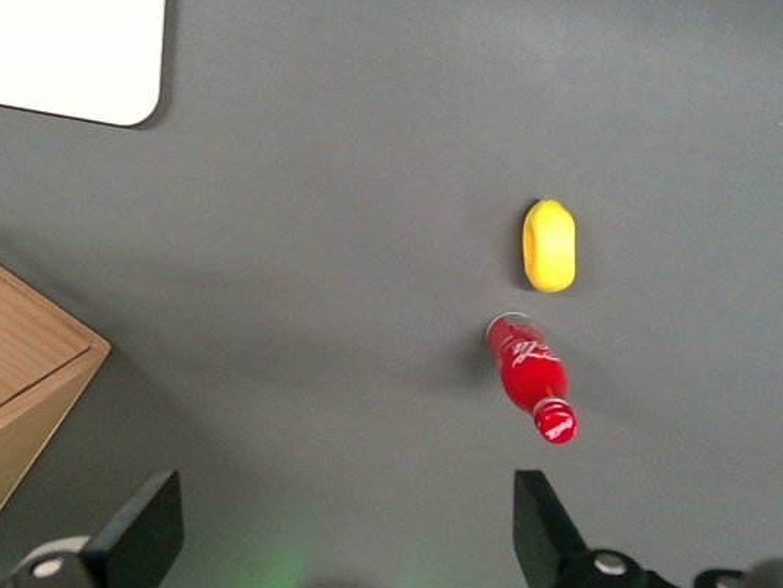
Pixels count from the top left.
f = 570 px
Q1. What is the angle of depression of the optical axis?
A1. 74 deg.

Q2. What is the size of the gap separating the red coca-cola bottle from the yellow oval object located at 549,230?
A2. 0.032 metres.

